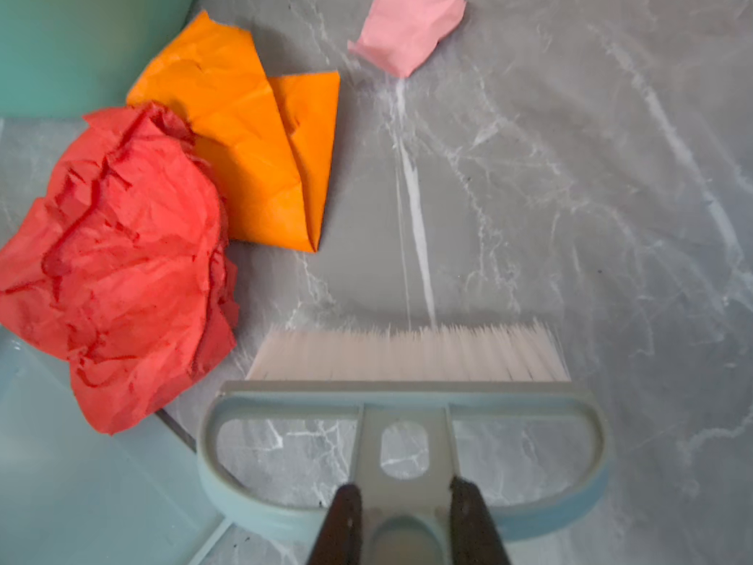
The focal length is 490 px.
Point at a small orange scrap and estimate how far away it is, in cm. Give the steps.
Location: (261, 123)
Edge pixels: (133, 86), (329, 176)
Span in pixels = sqrt((329 - 133)^2 + (176 - 86)^2) = 216 px
Actual span: about 10.2 cm
Distance from the camera = focal length * actual span / span in pixels = 490 * 10.2 / 216 = 23.1 cm
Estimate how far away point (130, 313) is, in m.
0.188
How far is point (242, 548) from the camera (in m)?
0.179
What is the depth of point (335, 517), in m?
0.075
